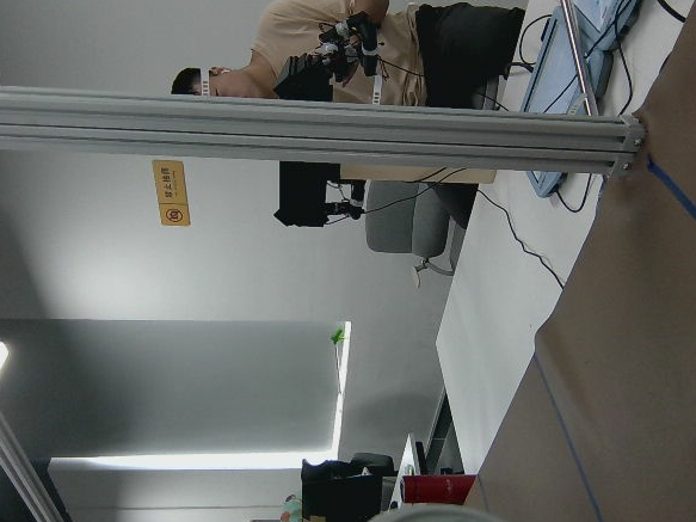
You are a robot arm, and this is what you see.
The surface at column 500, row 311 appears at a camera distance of 134.0 centimetres.
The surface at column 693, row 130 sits 55.6 centimetres from the camera.
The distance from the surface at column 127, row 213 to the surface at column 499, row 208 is 220.7 centimetres.
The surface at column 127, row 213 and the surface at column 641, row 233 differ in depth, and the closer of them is the surface at column 641, row 233.
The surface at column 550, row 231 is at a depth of 108.8 centimetres.
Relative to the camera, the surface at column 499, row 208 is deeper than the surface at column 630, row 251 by 70.2 centimetres.
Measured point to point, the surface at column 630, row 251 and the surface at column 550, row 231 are 43.7 centimetres apart.
